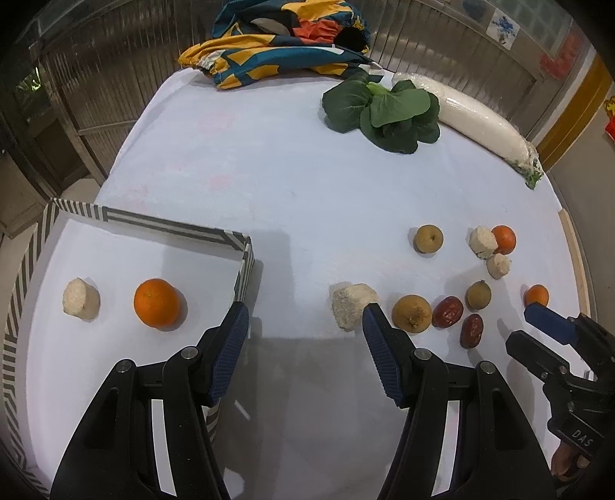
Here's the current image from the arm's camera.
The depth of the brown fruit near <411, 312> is 14.1 centimetres.
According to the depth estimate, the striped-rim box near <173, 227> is 13.8 centimetres from the camera.
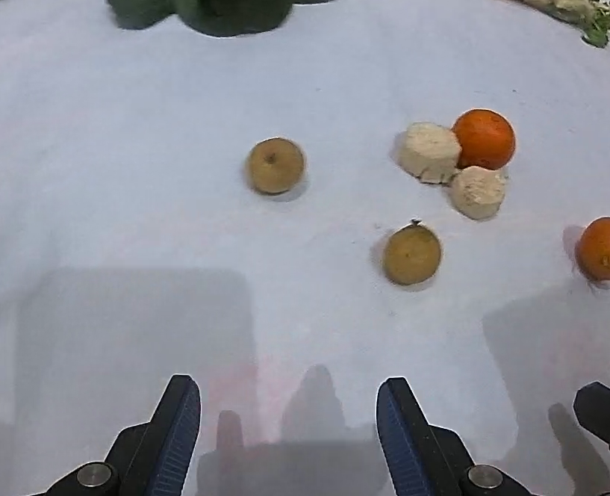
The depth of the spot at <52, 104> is 22.1 centimetres.
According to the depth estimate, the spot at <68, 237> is 18.3 centimetres from the camera.
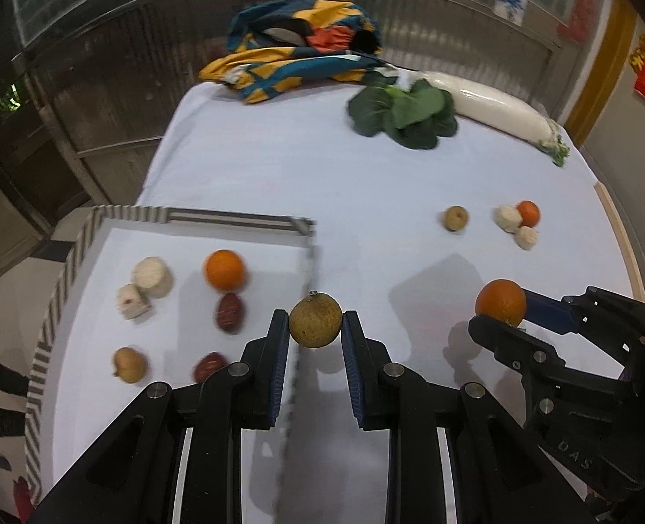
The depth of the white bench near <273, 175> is 26.8 centimetres.
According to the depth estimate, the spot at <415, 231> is 24.1 centimetres from the camera.
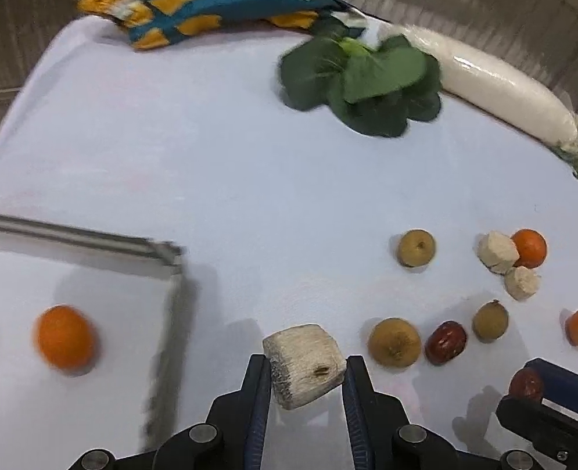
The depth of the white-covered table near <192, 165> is 23.7 centimetres.
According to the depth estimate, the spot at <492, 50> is 49.6 centimetres from the camera.
